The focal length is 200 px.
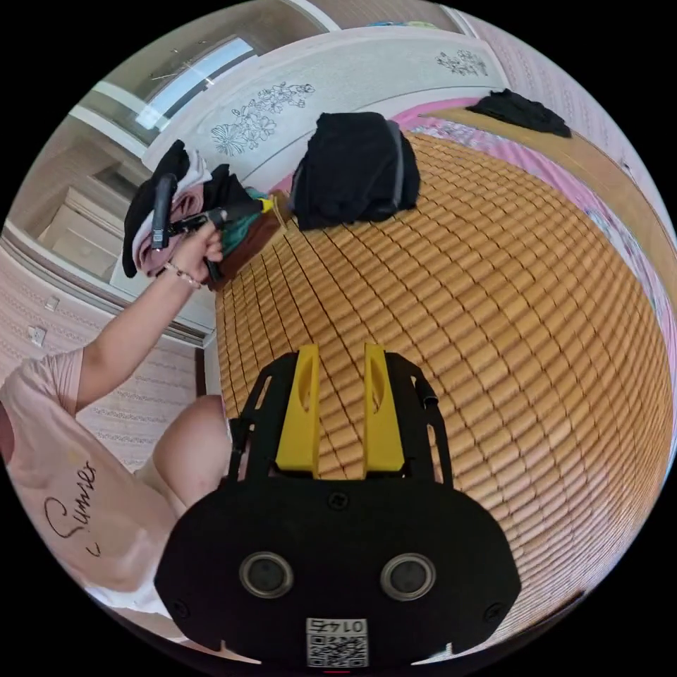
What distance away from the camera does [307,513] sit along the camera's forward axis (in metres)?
0.04

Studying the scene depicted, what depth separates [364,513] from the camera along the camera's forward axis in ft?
0.13

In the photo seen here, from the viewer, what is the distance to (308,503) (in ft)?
0.14

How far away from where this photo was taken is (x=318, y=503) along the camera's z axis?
0.04 meters

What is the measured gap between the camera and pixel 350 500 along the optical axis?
0.04 meters

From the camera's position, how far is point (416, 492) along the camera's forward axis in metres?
0.04

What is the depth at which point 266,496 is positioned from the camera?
43 millimetres

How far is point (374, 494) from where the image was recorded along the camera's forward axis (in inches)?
1.77

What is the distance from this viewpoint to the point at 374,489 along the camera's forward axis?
0.05 metres
